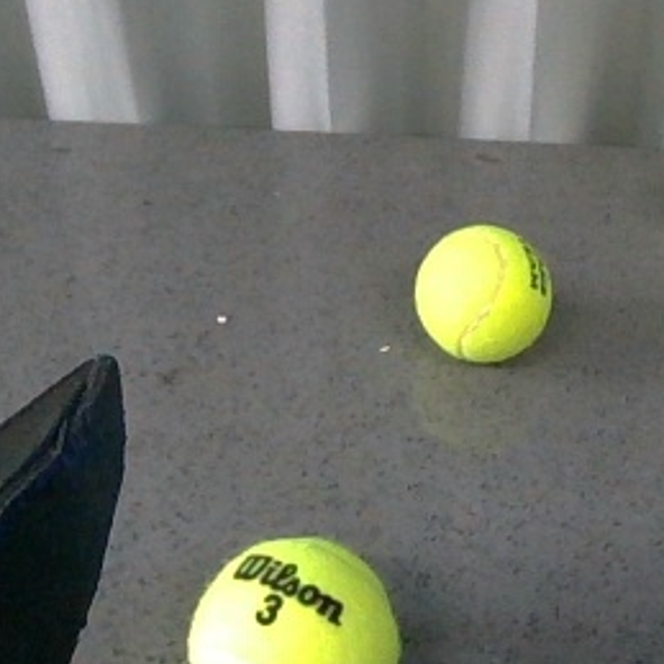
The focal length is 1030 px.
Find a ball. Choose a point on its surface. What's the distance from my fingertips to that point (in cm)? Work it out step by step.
Where the fingertips would meet: at (529, 402), depth ≈ 10.2 cm
Ball: at (296, 639), depth ≈ 31.3 cm
Ahead = object depth - fingertip depth = 31.3 - 10.2 = 21.1 cm
Right of the fingertips ≈ -5.3 cm
Down from the fingertips ≈ 11.8 cm
Distance = √(ahead² + right² + down²) = √(21.1² + (-5.3)² + 11.8²) = 24.7 cm
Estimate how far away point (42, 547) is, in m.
0.08
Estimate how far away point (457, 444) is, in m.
0.46
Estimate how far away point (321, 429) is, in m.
0.47
